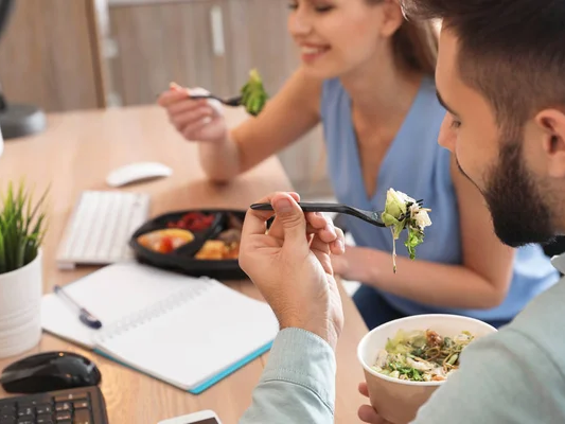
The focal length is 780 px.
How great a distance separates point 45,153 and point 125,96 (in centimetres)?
138

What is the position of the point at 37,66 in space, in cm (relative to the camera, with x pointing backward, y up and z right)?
(-248, 46, -78)

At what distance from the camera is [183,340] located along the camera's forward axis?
3.70 ft

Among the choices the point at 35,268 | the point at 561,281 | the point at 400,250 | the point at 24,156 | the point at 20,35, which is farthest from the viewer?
the point at 20,35

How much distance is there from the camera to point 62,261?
1360 mm

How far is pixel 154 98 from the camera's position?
3258mm

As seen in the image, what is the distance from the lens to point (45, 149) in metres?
1.95

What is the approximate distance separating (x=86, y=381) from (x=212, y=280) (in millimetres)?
327

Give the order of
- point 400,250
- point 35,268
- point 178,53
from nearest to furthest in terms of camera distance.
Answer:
point 35,268
point 400,250
point 178,53

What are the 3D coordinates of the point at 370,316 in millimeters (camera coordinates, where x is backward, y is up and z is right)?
(-1599, -213, 180)

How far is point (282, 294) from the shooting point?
92 cm

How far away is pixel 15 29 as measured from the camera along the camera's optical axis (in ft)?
7.97

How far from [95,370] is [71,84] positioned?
1.67 m

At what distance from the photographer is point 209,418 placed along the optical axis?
0.95 m

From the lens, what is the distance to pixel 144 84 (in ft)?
10.6

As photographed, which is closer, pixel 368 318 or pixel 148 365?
pixel 148 365

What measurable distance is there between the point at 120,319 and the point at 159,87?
2.19 metres

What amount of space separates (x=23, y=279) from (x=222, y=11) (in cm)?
227

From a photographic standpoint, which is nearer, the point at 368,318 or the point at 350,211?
the point at 350,211

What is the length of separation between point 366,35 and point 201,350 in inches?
27.6

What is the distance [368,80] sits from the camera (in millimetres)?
1527

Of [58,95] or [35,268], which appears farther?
[58,95]

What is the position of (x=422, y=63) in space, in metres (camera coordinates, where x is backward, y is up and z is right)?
(-1.52, 0.29, 0.27)
